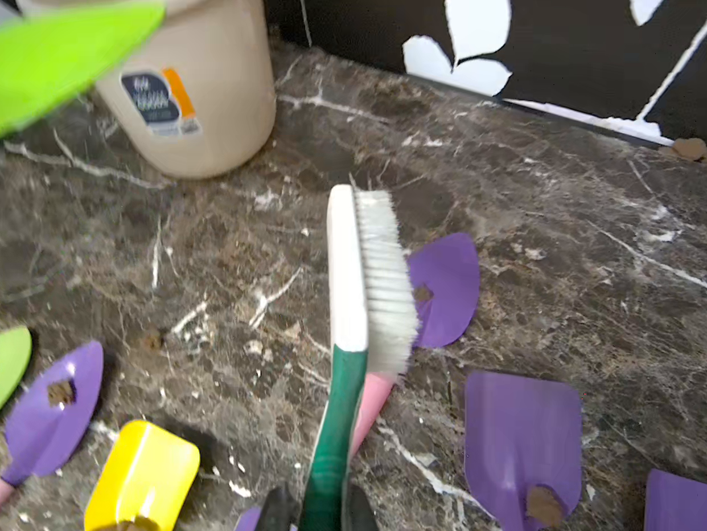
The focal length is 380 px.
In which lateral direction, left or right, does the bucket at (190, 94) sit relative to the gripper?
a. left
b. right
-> a
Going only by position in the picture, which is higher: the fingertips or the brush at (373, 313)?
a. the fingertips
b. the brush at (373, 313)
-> b
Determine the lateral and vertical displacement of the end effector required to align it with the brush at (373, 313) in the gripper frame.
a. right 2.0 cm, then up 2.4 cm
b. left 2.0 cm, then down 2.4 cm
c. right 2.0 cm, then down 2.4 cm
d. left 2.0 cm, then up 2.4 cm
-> a
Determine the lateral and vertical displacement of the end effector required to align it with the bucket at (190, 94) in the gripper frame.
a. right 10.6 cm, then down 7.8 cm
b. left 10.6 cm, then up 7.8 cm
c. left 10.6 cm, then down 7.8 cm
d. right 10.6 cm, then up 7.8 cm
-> b
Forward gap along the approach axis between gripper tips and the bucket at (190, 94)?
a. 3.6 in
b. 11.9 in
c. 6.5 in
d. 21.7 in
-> b
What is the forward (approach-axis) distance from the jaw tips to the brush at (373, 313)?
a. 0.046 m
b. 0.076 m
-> a
